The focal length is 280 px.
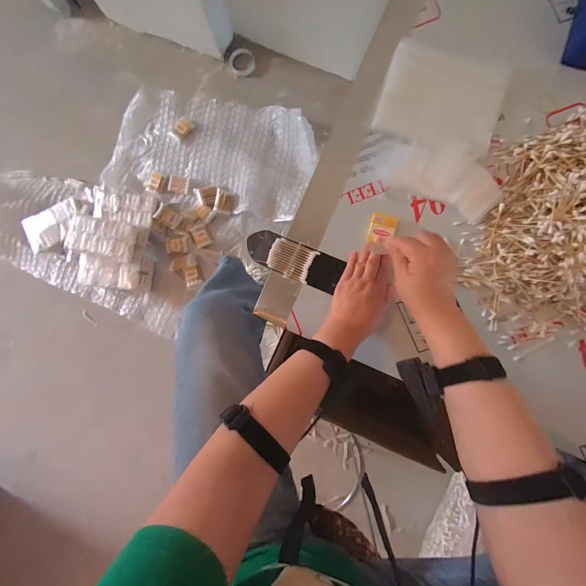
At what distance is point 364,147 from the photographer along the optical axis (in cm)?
47.8

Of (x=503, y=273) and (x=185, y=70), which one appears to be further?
(x=185, y=70)

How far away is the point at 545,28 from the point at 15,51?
5.481 ft

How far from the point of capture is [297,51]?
942 millimetres

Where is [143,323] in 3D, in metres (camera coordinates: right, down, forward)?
(-0.512, 0.104, 0.959)

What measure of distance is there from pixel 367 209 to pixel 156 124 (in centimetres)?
88.0

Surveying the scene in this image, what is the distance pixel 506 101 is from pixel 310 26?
0.739 metres

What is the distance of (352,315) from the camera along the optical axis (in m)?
0.408

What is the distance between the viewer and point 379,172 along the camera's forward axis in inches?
18.62

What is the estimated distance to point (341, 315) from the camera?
407 millimetres

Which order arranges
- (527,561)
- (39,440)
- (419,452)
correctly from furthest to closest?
(39,440) → (419,452) → (527,561)

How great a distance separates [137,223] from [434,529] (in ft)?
4.183

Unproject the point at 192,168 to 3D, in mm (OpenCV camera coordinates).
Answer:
(-343, -421, 953)

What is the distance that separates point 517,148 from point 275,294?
0.462m

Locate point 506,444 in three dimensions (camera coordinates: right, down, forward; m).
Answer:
(0.212, 0.151, 0.280)

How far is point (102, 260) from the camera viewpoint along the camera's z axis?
881 millimetres

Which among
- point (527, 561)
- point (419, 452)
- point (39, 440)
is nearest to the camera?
point (527, 561)

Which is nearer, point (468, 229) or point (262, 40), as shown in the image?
point (468, 229)

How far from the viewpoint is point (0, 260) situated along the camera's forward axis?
3.113 feet

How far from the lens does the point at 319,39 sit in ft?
2.984

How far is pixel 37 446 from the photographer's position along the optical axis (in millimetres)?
1016

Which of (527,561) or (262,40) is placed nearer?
(527,561)

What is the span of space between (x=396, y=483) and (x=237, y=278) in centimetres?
82.4
